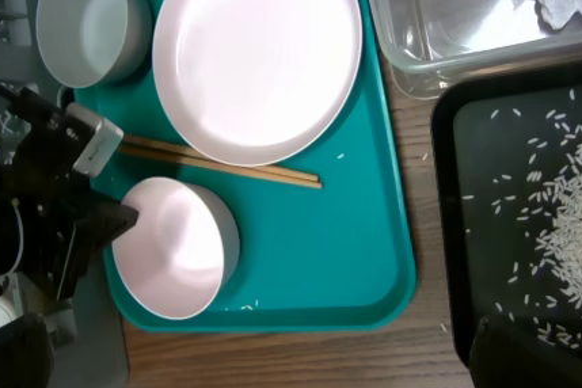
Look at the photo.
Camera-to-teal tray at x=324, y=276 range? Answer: Close to 35.1 cm.
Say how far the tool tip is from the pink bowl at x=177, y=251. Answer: Around 32.8 cm, I'd say.
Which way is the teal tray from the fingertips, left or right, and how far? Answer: From here, 5.1 cm to the right.
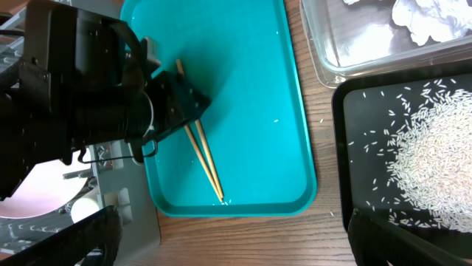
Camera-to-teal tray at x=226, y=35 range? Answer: Close to 36.0 cm.
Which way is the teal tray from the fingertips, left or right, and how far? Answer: From here, 1.3 cm to the left.
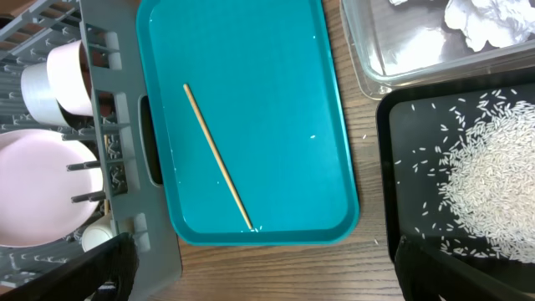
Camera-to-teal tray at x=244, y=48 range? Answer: Close to 37.0 cm.
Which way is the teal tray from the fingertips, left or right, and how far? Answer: From here, 3.1 cm to the left.
